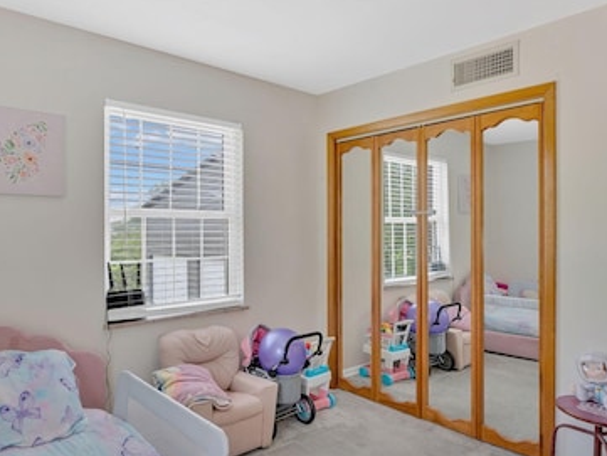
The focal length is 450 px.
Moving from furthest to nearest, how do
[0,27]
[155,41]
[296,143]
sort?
1. [296,143]
2. [155,41]
3. [0,27]

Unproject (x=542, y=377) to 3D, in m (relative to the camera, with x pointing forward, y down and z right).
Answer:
(2.90, 0.92, 1.44)

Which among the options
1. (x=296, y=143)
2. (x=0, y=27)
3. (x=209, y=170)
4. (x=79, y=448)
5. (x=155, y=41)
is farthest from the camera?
(x=296, y=143)

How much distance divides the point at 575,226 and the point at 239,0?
2296mm

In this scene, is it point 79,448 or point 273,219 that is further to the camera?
point 273,219

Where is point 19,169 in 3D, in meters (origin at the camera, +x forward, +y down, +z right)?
(2.43, -0.33, -1.61)

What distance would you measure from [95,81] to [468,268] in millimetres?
2782

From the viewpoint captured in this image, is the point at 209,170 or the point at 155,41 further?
the point at 209,170

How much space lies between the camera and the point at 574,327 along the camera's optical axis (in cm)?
278

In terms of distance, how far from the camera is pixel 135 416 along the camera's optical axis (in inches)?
90.1

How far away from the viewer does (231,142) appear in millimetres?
3597

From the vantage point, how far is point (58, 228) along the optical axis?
2590mm

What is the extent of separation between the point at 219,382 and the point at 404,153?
225 cm

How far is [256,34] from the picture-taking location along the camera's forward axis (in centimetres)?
291

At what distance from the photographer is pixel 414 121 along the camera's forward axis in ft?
11.7

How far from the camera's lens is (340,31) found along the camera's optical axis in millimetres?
2933

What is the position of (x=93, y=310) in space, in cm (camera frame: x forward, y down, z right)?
(272, 52, -132)

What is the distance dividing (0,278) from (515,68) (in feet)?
10.9

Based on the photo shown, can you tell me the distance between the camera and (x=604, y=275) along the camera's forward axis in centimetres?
269

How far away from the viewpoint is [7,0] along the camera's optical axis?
2.34m

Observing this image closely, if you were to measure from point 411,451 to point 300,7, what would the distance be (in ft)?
9.21

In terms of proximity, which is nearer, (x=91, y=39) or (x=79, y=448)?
(x=79, y=448)

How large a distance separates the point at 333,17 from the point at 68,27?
160cm
